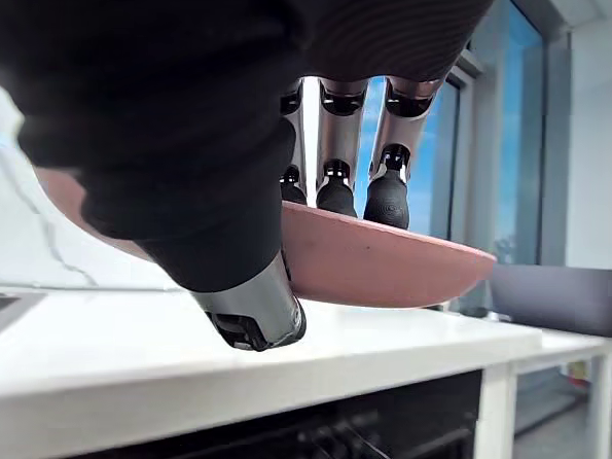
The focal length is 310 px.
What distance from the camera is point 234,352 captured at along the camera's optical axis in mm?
213

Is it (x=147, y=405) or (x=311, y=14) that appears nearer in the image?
(x=311, y=14)

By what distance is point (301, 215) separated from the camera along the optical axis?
0.087 meters

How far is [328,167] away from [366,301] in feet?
0.250

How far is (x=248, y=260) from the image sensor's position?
7.0cm

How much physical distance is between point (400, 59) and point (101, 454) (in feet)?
0.710

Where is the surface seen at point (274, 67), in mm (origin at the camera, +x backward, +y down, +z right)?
(-48, -24, -5)

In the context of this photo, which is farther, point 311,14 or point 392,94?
point 392,94

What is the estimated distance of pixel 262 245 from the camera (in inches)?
2.72

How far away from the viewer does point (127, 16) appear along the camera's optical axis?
0.134 feet

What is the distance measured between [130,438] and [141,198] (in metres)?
0.156

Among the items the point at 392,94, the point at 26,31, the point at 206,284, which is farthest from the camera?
the point at 392,94

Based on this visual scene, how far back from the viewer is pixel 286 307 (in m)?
0.094

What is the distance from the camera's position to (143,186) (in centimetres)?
5.2

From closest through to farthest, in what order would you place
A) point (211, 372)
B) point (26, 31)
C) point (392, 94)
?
point (26, 31)
point (392, 94)
point (211, 372)

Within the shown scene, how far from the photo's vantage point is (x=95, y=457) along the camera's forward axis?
0.152 metres

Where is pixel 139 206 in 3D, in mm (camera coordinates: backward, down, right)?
(-53, -4, -29)

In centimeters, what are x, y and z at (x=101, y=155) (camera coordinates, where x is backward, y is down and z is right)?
(-5.1, -1.2, -3.3)

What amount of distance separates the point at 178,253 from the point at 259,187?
2.3 centimetres

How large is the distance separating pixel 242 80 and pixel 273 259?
43 mm

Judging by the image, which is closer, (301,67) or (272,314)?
(301,67)

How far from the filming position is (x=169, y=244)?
6.2cm

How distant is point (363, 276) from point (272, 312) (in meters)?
0.033
